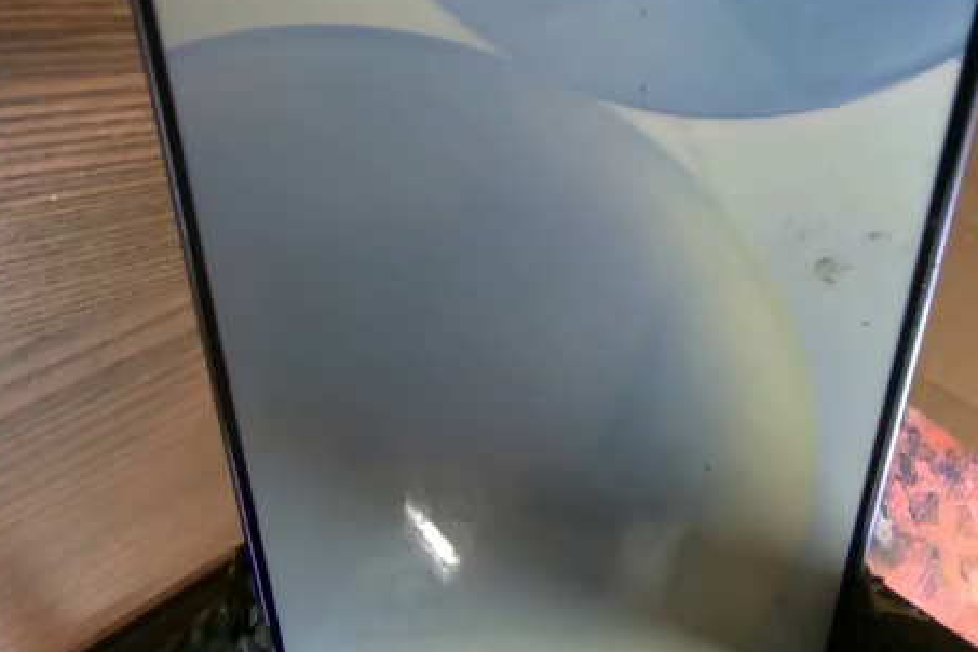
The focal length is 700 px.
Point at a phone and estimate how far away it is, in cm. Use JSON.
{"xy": [566, 188], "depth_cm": 6.6}
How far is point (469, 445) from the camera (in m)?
0.077
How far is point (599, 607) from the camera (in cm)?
8.6
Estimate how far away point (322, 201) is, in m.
0.066
